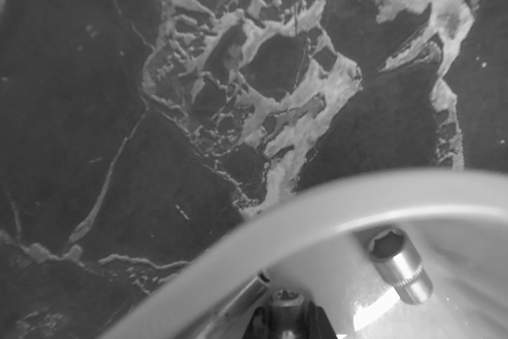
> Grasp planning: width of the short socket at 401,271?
Approximately 1.5 centimeters
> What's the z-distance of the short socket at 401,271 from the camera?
Approximately 8.2 centimeters
